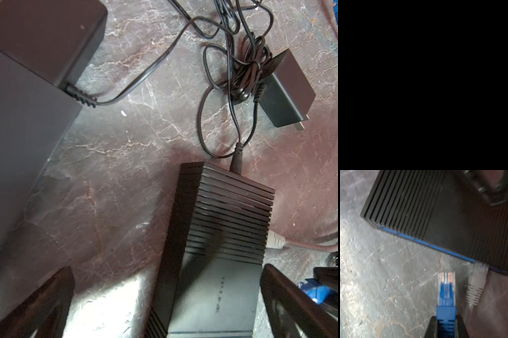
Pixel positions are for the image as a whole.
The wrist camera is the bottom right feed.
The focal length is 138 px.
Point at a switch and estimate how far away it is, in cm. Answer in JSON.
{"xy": [449, 212], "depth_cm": 11.8}
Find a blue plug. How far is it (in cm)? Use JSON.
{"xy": [446, 290], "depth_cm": 9.5}
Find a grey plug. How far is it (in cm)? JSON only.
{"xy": [476, 284], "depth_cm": 12.0}
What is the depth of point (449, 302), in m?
0.093
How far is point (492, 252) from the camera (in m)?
0.117
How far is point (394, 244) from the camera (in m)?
0.132
